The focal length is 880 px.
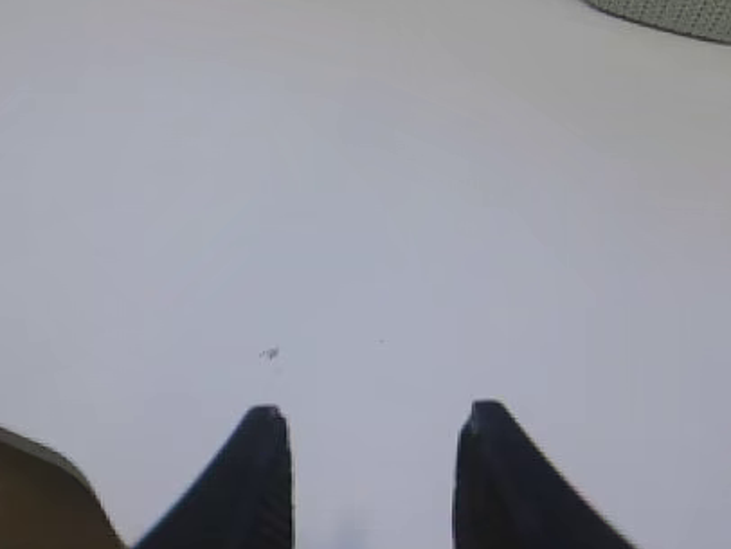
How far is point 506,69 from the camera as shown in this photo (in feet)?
1.613

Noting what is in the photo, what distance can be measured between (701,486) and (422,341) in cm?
12.5

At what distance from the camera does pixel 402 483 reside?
0.345 meters

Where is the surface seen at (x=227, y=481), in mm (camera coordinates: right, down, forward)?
(-15, 22, 95)

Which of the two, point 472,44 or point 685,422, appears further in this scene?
point 472,44

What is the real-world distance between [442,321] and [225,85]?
0.183 m

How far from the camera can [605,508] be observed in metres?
0.344

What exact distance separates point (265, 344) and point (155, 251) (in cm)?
7.2

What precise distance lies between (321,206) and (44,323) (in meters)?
0.135

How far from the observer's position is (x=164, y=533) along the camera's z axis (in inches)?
3.38

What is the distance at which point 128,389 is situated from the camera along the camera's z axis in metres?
0.363

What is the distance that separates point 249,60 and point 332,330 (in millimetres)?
181

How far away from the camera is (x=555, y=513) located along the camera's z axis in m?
0.089

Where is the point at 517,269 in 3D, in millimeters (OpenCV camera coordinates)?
(71, -3, 409)

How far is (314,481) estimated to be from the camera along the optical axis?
13.53 inches

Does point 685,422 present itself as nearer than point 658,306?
Yes

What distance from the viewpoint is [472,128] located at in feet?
1.516

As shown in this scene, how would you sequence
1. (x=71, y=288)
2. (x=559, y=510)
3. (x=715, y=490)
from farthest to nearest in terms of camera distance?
(x=71, y=288) > (x=715, y=490) > (x=559, y=510)

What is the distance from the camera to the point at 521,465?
9.8 cm

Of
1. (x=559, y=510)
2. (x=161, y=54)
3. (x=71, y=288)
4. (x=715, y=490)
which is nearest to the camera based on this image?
(x=559, y=510)

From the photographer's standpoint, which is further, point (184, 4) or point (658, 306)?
point (184, 4)

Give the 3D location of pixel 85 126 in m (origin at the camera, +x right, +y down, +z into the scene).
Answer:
(-0.142, -0.075, 0.449)

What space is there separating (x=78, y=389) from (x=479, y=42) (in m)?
0.293
